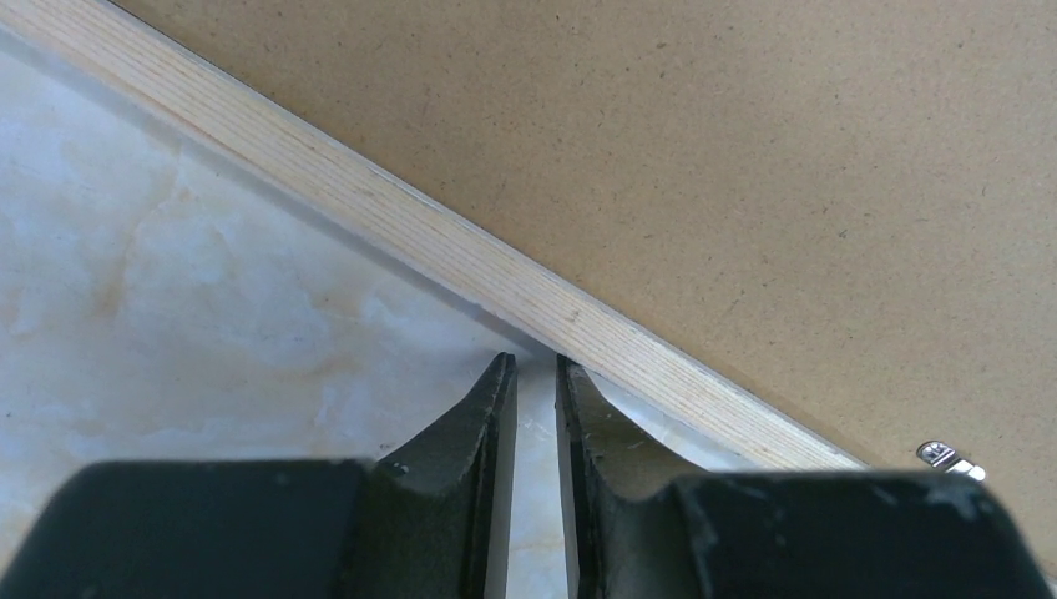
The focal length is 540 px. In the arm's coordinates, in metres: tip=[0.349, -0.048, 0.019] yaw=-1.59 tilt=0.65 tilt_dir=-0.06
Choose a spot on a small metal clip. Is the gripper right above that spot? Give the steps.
Small metal clip: at (937, 454)
Where the gripper would land: (537, 366)
Offset right in the image ≈ 0.123 m
Offset up in the image ≈ -0.030 m
Image right, in the arm's axes = (cos(yaw), sin(yaw)) = (cos(-1.59), sin(-1.59)) = (-0.019, -1.000)
Image up, in the arm's axes = (-sin(yaw), cos(yaw)) = (1.000, -0.019)
Move = offset right · image right + offset up · image up = 0.123 · (-0.019, -1.000) + (-0.030) · (1.000, -0.019) = (-0.032, -0.122) m
Goal = tip + move = (0.349, -0.048) + (-0.032, -0.122) = (0.317, -0.170) m
Distance to move = √((-0.032)² + (-0.122)²) = 0.126 m
Lined up (within 0.02 m)? 0.126 ≥ 0.02, so no
